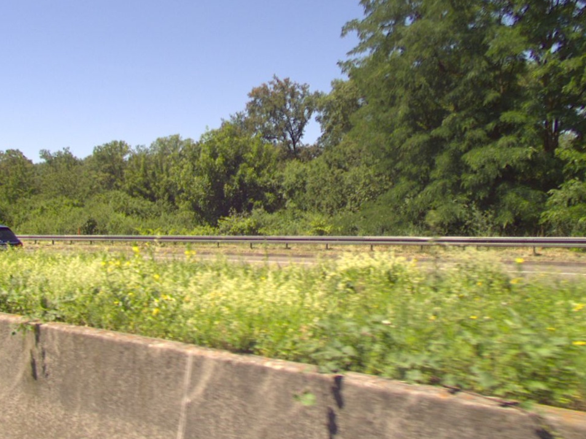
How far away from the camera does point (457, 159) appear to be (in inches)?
1011

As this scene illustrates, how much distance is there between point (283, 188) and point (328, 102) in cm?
4073

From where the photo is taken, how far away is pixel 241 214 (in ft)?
112

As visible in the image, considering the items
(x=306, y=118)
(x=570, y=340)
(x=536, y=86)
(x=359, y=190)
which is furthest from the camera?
(x=306, y=118)

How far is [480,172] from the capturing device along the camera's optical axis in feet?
80.2

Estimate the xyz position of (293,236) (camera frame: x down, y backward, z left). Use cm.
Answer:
(77, -3018, 8)

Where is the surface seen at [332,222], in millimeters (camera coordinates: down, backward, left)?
(151, -29264, -1753)

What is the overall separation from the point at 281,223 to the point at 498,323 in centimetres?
3027

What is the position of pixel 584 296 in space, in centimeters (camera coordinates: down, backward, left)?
(43, -376, -164)

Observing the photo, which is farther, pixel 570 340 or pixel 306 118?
pixel 306 118

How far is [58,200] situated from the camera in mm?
54053

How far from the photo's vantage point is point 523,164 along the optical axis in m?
24.4

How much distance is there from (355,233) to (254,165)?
9296 mm

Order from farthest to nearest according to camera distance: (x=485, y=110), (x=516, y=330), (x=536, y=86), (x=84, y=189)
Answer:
(x=84, y=189), (x=485, y=110), (x=536, y=86), (x=516, y=330)

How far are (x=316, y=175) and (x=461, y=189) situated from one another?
36.2 ft

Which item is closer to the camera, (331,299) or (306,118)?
(331,299)

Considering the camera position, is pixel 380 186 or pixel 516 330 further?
pixel 380 186

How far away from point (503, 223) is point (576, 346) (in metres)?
21.5

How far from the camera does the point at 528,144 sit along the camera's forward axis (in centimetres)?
2333

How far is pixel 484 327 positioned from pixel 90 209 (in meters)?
45.8

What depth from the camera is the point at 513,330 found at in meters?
2.76

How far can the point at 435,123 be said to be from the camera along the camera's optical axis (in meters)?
27.4

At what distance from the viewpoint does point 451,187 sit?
25214mm
